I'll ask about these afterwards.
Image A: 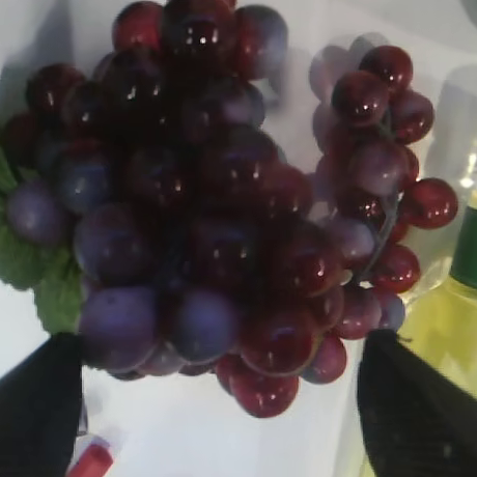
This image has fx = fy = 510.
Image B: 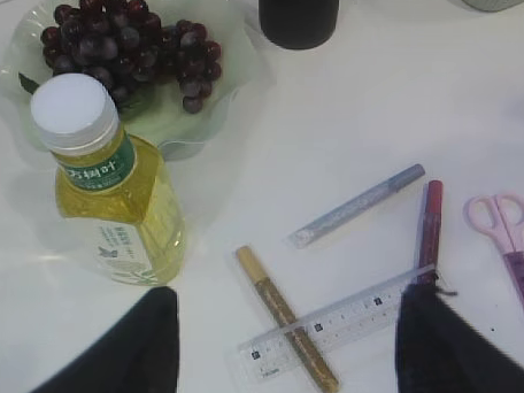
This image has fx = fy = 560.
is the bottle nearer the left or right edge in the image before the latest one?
right
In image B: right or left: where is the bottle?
left
